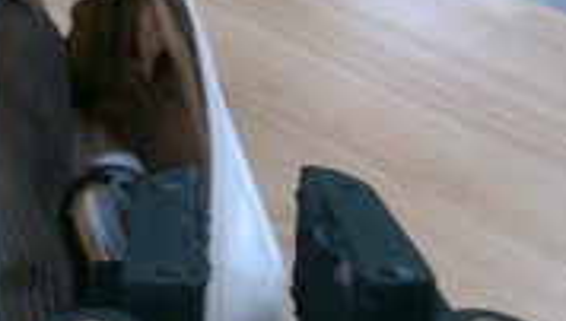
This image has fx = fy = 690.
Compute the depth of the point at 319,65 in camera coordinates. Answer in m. 0.390 meters
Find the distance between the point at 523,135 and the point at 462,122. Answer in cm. 2.8 centimeters
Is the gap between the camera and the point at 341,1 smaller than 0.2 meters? No
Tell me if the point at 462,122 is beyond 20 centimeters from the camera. Yes
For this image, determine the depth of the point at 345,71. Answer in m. 0.386 meters
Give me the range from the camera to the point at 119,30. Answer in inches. 12.6 inches
